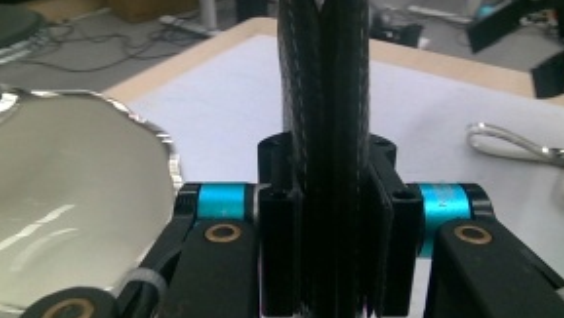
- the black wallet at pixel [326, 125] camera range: 8.4 centimeters.
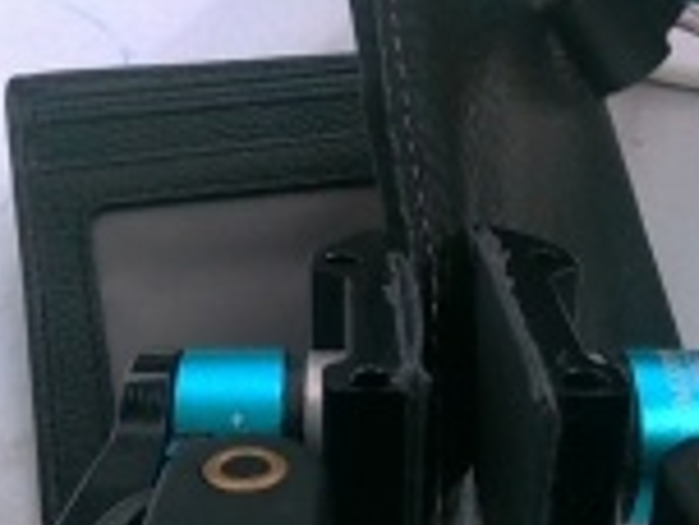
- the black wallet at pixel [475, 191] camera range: 14.0 centimeters.
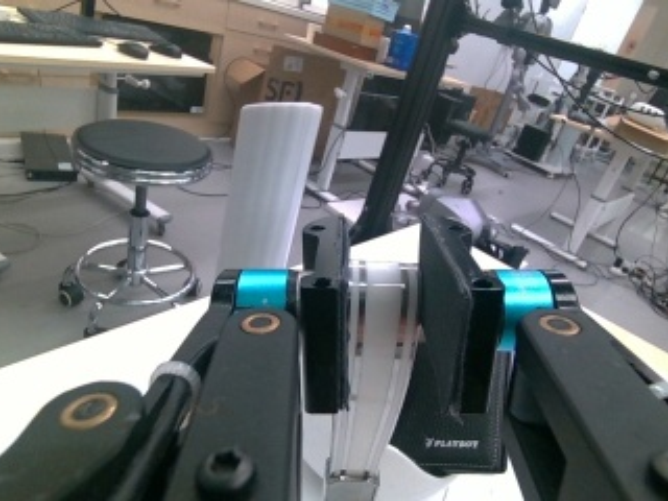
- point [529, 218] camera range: 312.4 centimeters.
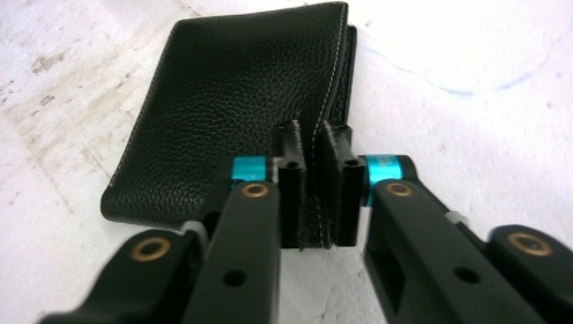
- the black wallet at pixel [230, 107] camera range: 12.3 centimeters.
